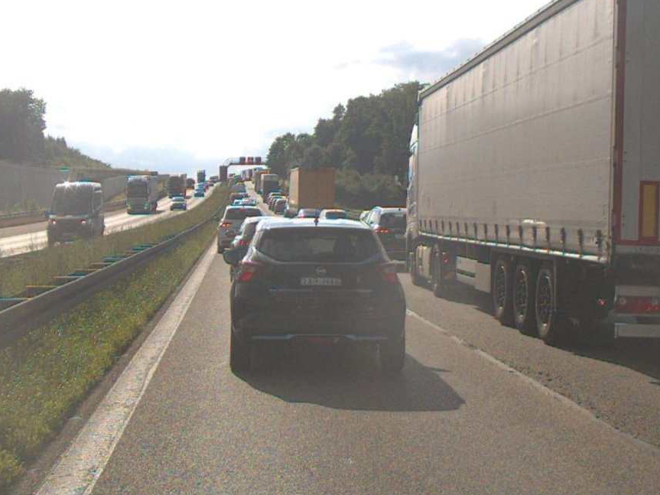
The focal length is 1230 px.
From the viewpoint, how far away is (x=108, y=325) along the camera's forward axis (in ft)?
47.4

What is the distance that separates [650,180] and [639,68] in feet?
3.47

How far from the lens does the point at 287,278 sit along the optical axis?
11.7 m

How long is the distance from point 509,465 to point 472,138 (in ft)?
42.1

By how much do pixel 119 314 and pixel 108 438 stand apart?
7581 mm

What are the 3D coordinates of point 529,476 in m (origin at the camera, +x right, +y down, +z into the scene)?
(1.20, 1.31, 7.52)

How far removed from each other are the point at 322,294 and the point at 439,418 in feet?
8.54

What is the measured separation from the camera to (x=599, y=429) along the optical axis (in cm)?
925

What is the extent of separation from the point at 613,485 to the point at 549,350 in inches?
284

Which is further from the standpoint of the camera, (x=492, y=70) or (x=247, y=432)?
(x=492, y=70)

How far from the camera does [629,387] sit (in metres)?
11.5

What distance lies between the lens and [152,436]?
856cm

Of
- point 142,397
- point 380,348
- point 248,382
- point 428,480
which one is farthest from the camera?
point 380,348

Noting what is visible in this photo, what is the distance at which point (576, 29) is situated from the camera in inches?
550

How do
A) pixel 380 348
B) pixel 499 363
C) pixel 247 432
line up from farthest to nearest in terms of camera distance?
pixel 499 363 > pixel 380 348 > pixel 247 432

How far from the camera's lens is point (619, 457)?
8.10 m

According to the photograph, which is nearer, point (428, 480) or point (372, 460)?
point (428, 480)

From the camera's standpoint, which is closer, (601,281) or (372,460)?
(372,460)

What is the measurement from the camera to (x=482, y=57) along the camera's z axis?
62.9ft

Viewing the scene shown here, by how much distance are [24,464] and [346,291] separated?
4841 millimetres

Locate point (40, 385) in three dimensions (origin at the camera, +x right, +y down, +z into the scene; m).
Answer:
(-2.16, 0.99, 9.21)

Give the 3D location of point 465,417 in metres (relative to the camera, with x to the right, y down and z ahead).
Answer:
(1.03, 1.23, 9.50)

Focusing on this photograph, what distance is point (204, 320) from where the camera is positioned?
17894mm
